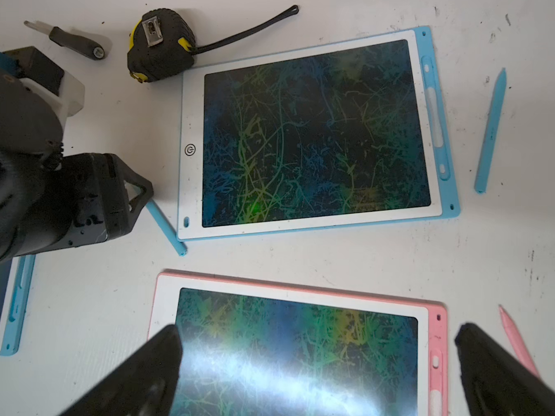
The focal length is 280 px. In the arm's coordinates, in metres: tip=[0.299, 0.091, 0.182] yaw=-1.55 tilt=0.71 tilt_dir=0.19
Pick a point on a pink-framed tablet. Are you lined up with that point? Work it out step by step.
Pink-framed tablet: pixel (302, 360)
Where the gripper would land if it went straight down: (340, 290)
Error right in the image ~ -0.034 m
Error up in the image ~ -0.055 m
Image right, in the arm's axes = (cos(yaw), sin(yaw)) = (cos(-1.55), sin(-1.55)) = (0.021, -1.000)
Image up, in the arm's axes = (-sin(yaw), cos(yaw)) = (1.000, 0.021)
Move = error right * image right + error up * image up = -0.034 * (0.021, -1.000) + (-0.055) * (1.000, 0.021) = (-0.056, 0.033) m
Goal = tip + move = (0.299, 0.091) + (-0.056, 0.033) = (0.243, 0.124) m
Distance to move = sqrt((-0.056)**2 + 0.033**2) = 0.065 m
Lined up (within 0.02 m)? 0.065 >= 0.02, so no
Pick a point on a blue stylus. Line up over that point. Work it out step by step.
Blue stylus: pixel (489, 138)
Where the gripper would land if it went straight down: (340, 290)
Error right in the image ~ 0.144 m
Error up in the image ~ 0.130 m
Image right, in the arm's axes = (cos(yaw), sin(yaw)) = (cos(-1.55), sin(-1.55)) = (0.021, -1.000)
Image up, in the arm's axes = (-sin(yaw), cos(yaw)) = (1.000, 0.021)
Move = error right * image right + error up * image up = 0.144 * (0.021, -1.000) + 0.130 * (1.000, 0.021) = (0.133, -0.141) m
Goal = tip + move = (0.299, 0.091) + (0.133, -0.141) = (0.432, -0.050) m
Distance to move = sqrt(0.133**2 + (-0.141)**2) = 0.194 m
Lined up to begin with (within 0.02 m)? 0.194 >= 0.02, so no
